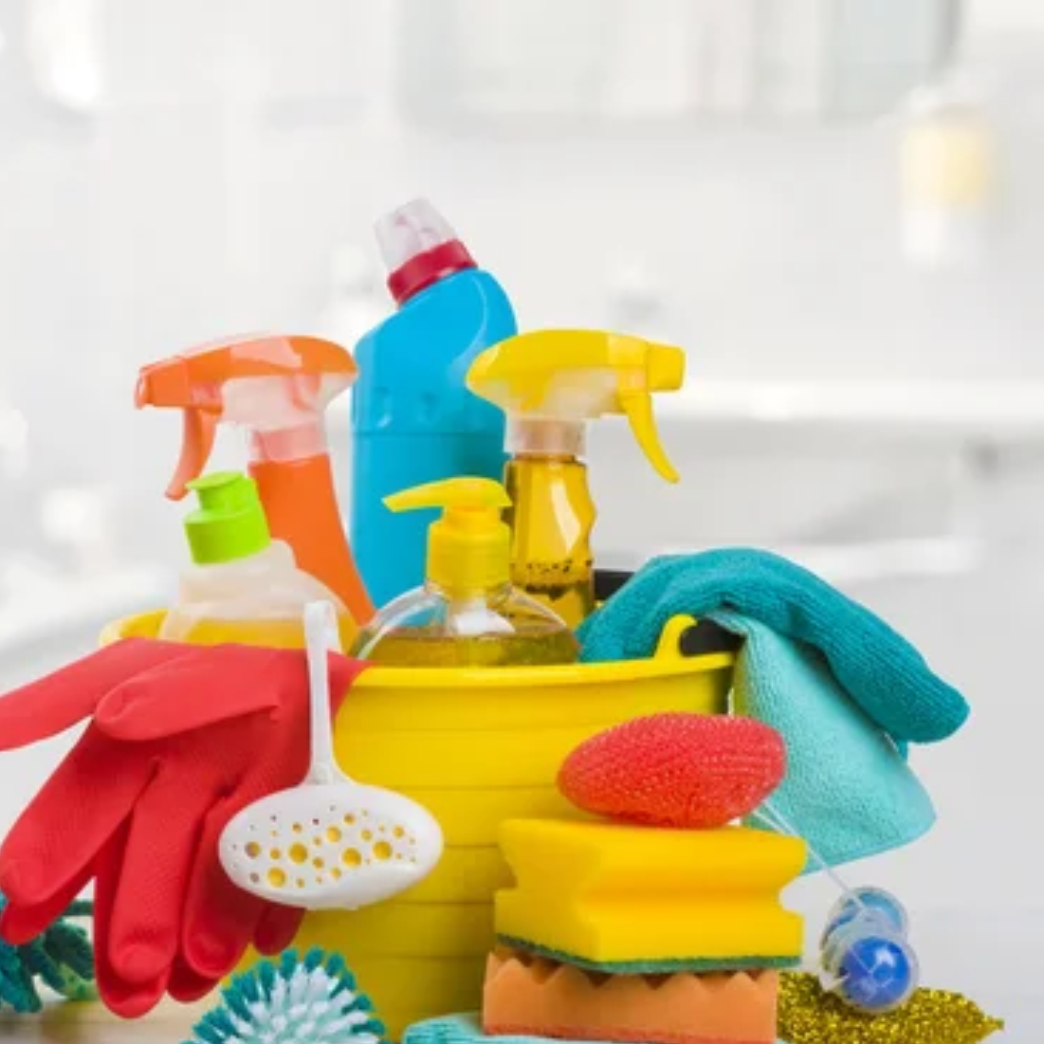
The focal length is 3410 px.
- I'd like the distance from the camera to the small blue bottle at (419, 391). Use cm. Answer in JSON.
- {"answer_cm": 180.0}
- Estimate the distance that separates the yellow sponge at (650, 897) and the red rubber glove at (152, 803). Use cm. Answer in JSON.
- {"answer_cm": 24.0}
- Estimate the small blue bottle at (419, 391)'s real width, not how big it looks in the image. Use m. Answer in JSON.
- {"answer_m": 0.079}
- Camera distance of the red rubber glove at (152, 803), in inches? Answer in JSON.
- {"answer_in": 60.7}
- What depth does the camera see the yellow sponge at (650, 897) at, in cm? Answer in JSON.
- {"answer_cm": 143.2}
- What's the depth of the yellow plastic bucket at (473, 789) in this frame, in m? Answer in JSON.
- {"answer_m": 1.539}
